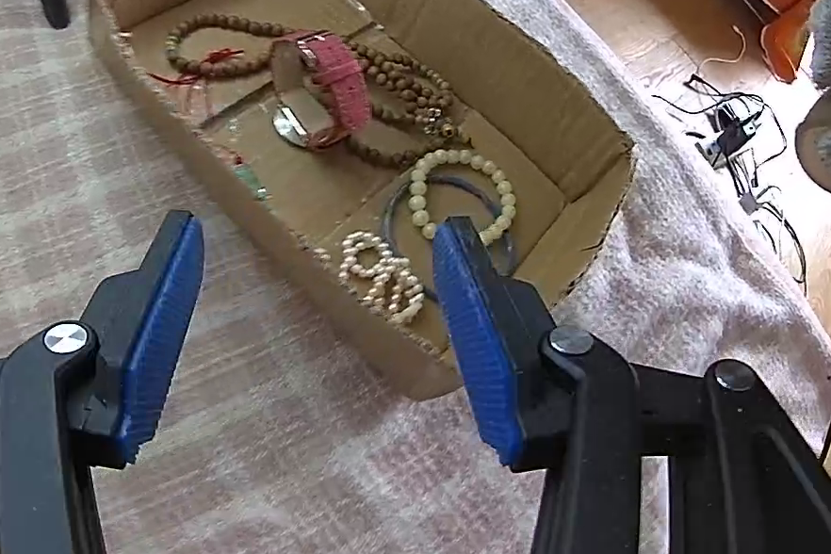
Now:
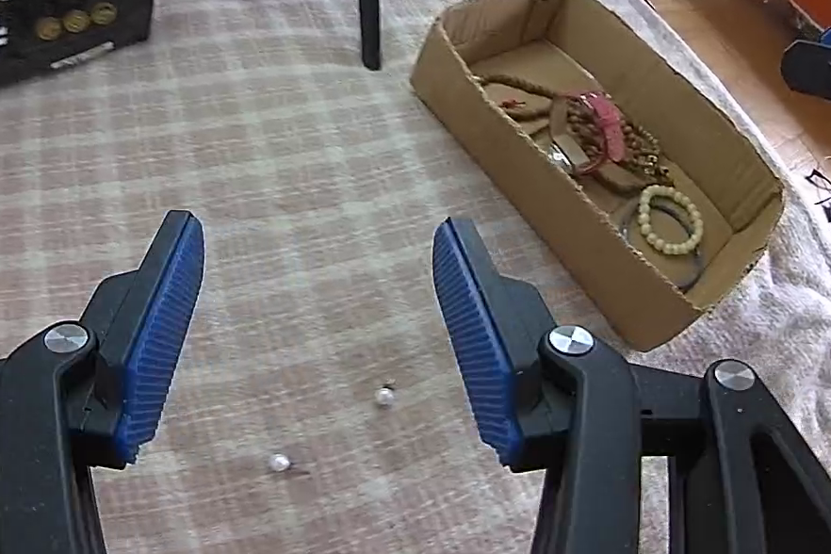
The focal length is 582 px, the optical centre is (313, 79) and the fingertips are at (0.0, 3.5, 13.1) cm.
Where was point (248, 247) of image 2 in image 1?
out of view
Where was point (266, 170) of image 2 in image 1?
out of view
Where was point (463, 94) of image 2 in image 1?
[115, 58]
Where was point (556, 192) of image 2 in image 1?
[235, 194]
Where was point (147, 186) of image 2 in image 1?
out of view
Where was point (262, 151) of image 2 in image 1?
out of view
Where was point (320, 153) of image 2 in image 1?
out of view
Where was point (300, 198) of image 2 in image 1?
out of view
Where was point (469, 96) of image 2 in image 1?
[118, 61]
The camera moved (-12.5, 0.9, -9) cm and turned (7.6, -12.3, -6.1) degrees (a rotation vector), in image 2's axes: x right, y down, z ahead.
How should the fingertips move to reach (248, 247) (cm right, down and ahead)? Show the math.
In image 1: out of view, so can't triangulate
Depth by eye ≈ 30.8 cm
Right of the camera ≈ -3.6 cm
Down from the camera ≈ 9.2 cm
Offset = (right, down, depth) - fingertips = (-3.6, 9.2, 30.8) - (0.0, 3.5, 13.1) = (-3.6, 5.7, 17.7) cm
Is that point where the fingertips would close? no
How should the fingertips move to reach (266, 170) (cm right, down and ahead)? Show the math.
In image 1: out of view, so can't triangulate
Depth by eye ≈ 34.9 cm
Right of the camera = (x - centre x) × depth / focal length = (266 - 313) × 34.9 / 582 = -2.8 cm
Down from the camera = (y - centre y) × depth / focal length = (170 - 79) × 34.9 / 582 = 5.5 cm
Offset = (right, down, depth) - fingertips = (-2.8, 5.5, 34.9) - (0.0, 3.5, 13.1) = (-2.8, 2.0, 21.8) cm
Is that point where the fingertips would close? no
